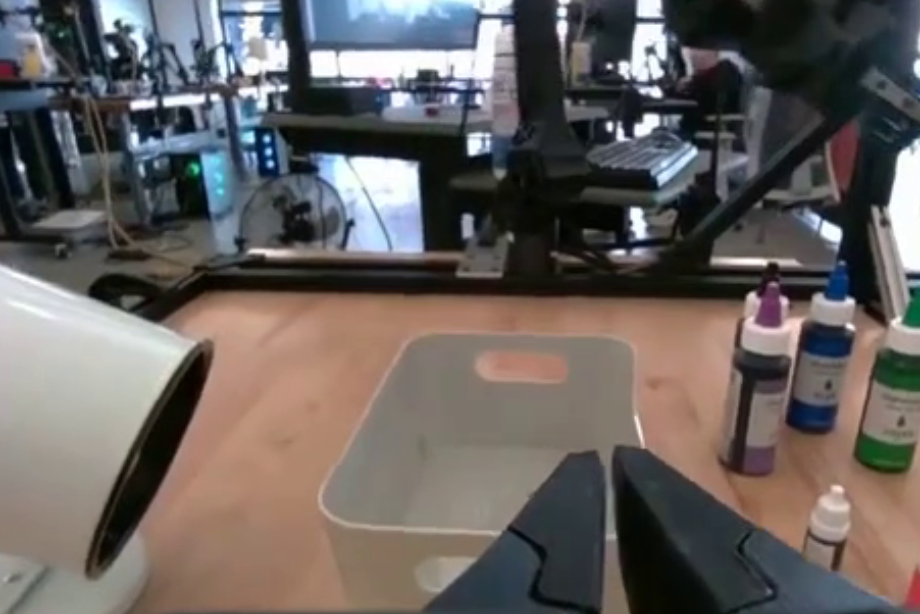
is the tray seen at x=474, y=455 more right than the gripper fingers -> no
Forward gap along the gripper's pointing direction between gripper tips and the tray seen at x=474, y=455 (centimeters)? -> The tray seen at x=474, y=455: 28.3 cm.
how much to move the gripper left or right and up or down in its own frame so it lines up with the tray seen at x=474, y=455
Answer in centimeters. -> It's 5.3 cm to the left and 15.5 cm down in the gripper's frame.
